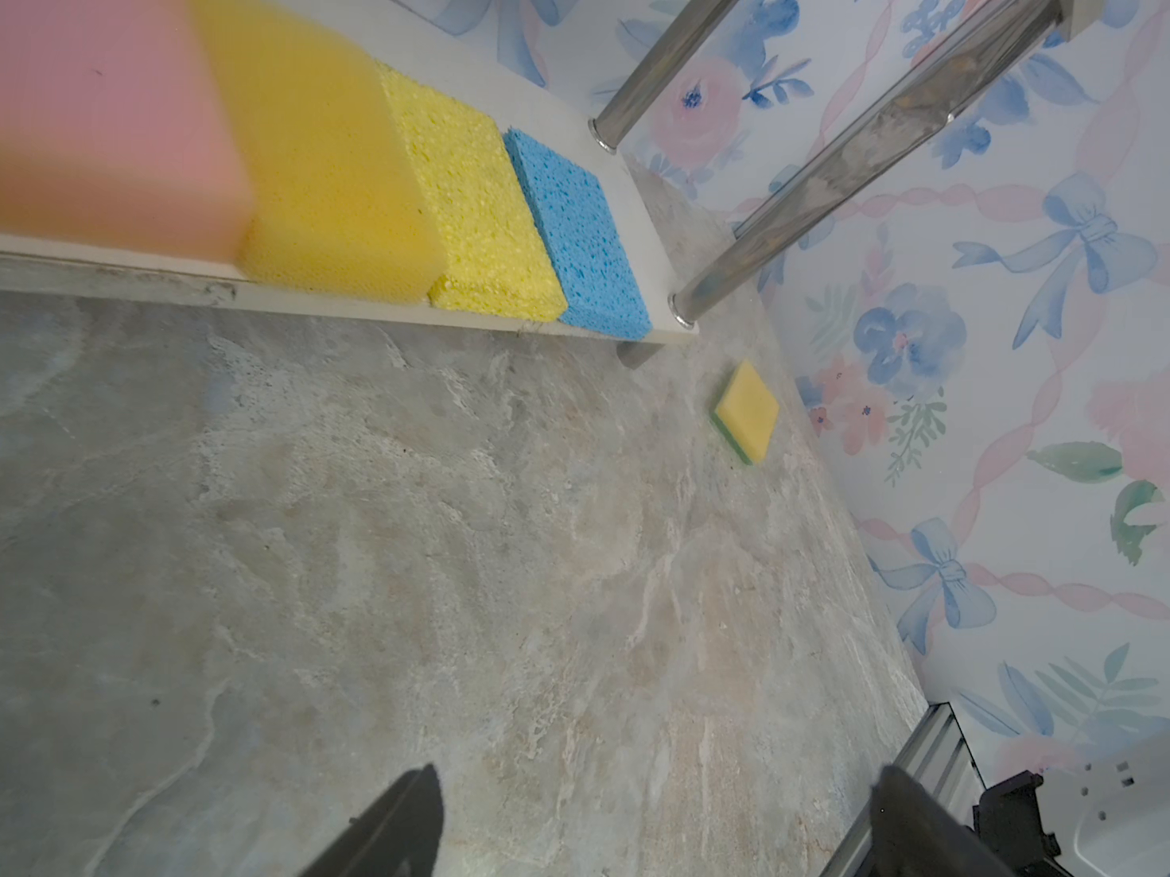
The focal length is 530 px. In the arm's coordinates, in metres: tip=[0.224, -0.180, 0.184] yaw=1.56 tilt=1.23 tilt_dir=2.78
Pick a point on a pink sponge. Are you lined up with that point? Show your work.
Pink sponge: pixel (65, 117)
Going straight down, the gripper lands at: (315, 857)
Offset right in the picture ~ -0.143 m
Offset up in the picture ~ 0.147 m
Picture right, in the arm's axes = (cos(yaw), sin(yaw)) = (cos(1.56), sin(1.56)) = (0.011, 1.000)
Picture up, in the arm's axes = (-sin(yaw), cos(yaw)) = (-1.000, 0.011)
Move = offset right * picture right + offset up * picture up = -0.143 * (0.011, 1.000) + 0.147 * (-1.000, 0.011) = (-0.149, -0.141) m
Goal = tip + move = (0.224, -0.180) + (-0.149, -0.141) = (0.075, -0.321) m
Distance to move = sqrt((-0.149)**2 + (-0.141)**2) = 0.205 m
Lined up (within 0.02 m)? 0.205 >= 0.02, so no
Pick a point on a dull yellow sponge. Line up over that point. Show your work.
Dull yellow sponge: pixel (341, 233)
Going straight down, the gripper lands at: (315, 857)
Offset right in the picture ~ -0.079 m (as if seen from straight overhead; perspective puts the point's pixel right of the landing spot)
Offset up in the picture ~ 0.173 m
Picture right, in the arm's axes = (cos(yaw), sin(yaw)) = (cos(1.56), sin(1.56)) = (0.011, 1.000)
Picture up, in the arm's axes = (-sin(yaw), cos(yaw)) = (-1.000, 0.011)
Move = offset right * picture right + offset up * picture up = -0.079 * (0.011, 1.000) + 0.173 * (-1.000, 0.011) = (-0.174, -0.077) m
Goal = tip + move = (0.224, -0.180) + (-0.174, -0.077) = (0.050, -0.257) m
Distance to move = sqrt((-0.174)**2 + (-0.077)**2) = 0.190 m
Lined up to begin with (within 0.02 m)? 0.190 >= 0.02, so no
